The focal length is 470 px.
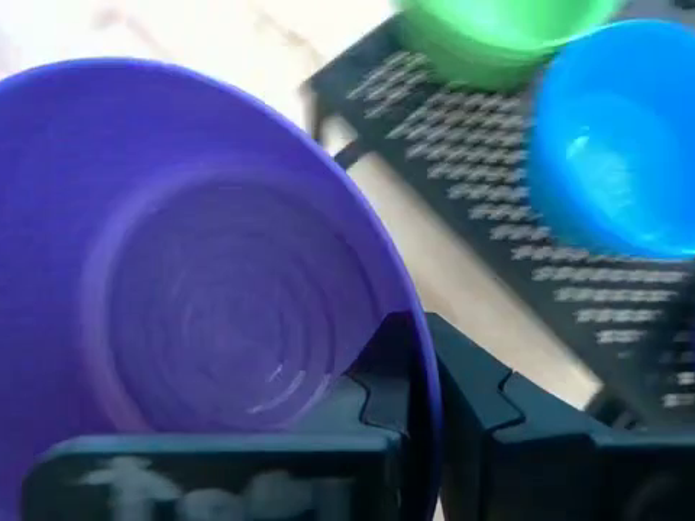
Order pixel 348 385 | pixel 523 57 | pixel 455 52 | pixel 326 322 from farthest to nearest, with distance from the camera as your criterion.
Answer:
pixel 455 52
pixel 523 57
pixel 326 322
pixel 348 385

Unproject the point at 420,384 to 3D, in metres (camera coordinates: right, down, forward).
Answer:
(0.013, 0.021, 0.081)

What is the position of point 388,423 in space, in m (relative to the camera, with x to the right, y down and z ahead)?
(0.005, 0.021, 0.060)

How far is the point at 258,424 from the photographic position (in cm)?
13.8

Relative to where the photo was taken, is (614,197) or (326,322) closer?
(326,322)

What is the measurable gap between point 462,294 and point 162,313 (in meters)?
0.300

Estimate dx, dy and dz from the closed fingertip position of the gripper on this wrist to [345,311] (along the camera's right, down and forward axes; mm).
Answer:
(-18, -4, 22)

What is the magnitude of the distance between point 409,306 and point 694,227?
22.0 centimetres

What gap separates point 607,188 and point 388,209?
0.624ft

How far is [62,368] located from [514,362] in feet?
1.111

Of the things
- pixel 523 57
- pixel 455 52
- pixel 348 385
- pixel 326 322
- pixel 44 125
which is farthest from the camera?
pixel 455 52

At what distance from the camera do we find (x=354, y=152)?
0.418 metres

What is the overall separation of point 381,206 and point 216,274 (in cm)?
28.6

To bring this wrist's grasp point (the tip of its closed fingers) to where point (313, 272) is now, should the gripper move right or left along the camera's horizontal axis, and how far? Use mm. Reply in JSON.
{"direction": "left", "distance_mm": 27}

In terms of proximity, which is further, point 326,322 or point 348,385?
point 326,322

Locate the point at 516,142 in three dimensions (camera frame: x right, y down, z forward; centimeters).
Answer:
(9.7, -6.8, 26.4)

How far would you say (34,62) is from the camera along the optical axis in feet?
1.357

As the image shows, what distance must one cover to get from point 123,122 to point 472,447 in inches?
4.10

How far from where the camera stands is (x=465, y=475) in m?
0.070

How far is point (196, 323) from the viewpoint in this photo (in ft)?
0.457

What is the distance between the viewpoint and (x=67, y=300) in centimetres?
13.7

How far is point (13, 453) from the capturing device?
0.124m

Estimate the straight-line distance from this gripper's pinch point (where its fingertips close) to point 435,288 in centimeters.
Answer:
29.4

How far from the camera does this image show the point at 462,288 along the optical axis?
0.399 m

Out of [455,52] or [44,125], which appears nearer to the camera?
[44,125]

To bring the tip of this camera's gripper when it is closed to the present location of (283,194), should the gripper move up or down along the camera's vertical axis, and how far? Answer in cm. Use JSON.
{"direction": "up", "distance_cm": 3.6}

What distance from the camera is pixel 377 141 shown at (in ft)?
0.848
